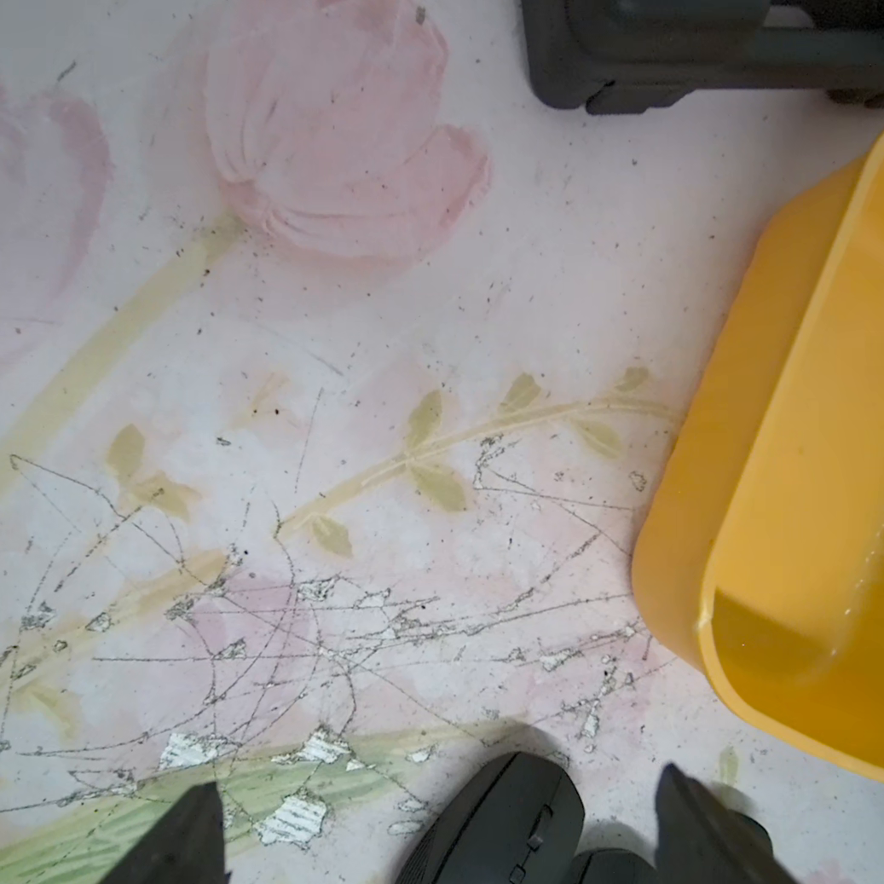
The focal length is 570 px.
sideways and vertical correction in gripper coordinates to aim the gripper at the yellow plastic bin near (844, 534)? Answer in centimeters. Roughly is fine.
right by 21, then down by 7
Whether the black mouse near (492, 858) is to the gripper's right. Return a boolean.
true
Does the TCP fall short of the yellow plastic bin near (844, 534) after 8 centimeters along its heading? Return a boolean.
true
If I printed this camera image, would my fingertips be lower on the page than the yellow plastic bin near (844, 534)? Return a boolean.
true
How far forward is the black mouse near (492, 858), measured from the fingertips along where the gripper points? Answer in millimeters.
83
